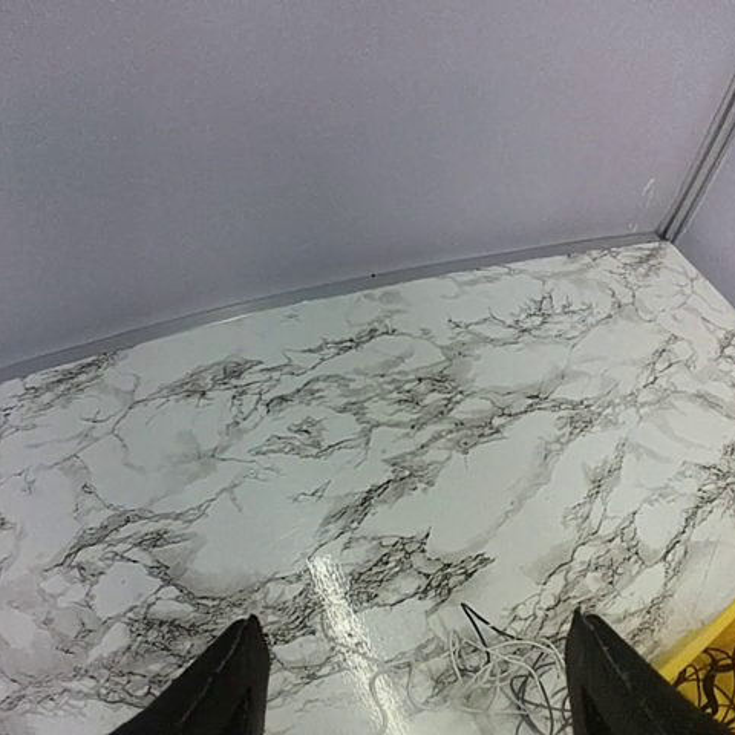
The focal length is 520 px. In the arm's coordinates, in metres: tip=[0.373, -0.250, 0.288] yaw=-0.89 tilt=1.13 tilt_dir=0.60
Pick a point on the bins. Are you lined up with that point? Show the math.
Bins: at (732, 645)
Going straight down, the gripper lands at: (349, 709)
Gap right in the image: about 0.292 m
Gap up in the image: about 0.020 m
Image right, in the arm's axes = (cos(yaw), sin(yaw)) = (cos(-0.89), sin(-0.89)) = (0.629, -0.777)
Image up, in the arm's axes = (-sin(yaw), cos(yaw)) = (0.777, 0.629)
Move = gap right * image right + gap up * image up = 0.292 * (0.629, -0.777) + 0.020 * (0.777, 0.629) = (0.199, -0.214) m
Goal = tip + move = (0.373, -0.250) + (0.199, -0.214) = (0.572, -0.464) m
Length of the move = sqrt(0.199^2 + (-0.214)^2) = 0.292 m
Lined up (within 0.02 m)? 0.292 >= 0.02, so no
